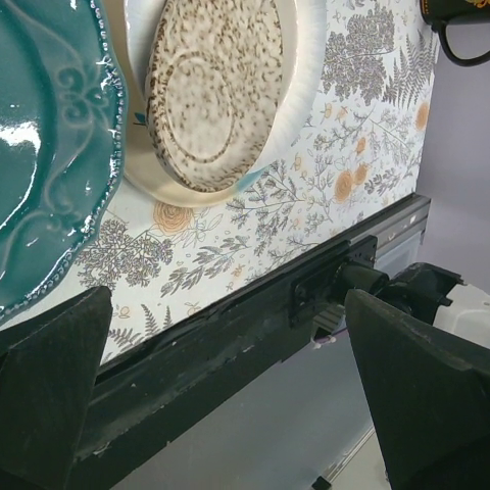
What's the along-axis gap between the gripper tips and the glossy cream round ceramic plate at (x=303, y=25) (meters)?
0.248 m.

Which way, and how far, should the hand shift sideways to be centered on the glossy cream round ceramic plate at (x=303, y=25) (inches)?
2.2 in to the right.

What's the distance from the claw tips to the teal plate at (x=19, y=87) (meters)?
0.136 m.

